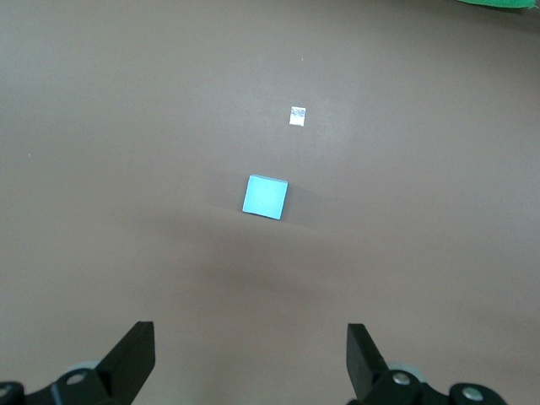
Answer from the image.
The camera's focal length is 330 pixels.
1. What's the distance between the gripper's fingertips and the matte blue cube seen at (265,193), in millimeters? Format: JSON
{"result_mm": 369}
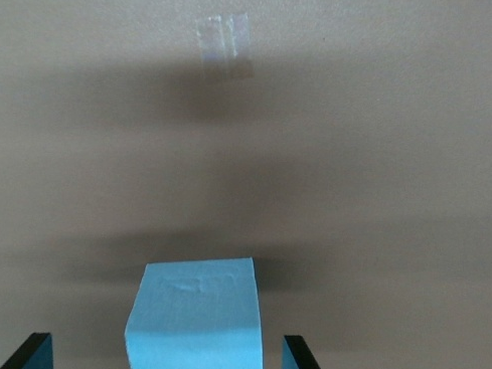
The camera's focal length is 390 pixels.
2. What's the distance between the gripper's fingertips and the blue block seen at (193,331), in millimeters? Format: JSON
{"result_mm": 16}
